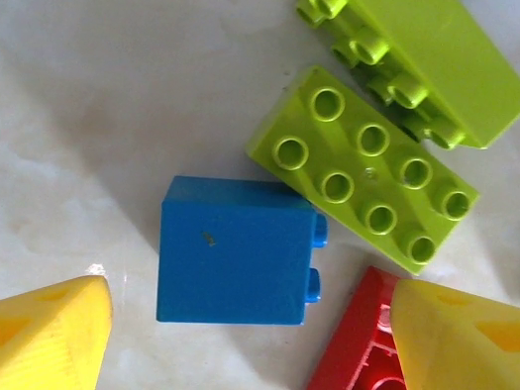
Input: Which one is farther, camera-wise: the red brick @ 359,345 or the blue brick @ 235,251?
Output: The red brick
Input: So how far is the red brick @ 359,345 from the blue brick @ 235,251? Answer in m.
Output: 0.055 metres
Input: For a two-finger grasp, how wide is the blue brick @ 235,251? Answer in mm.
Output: 38 millimetres
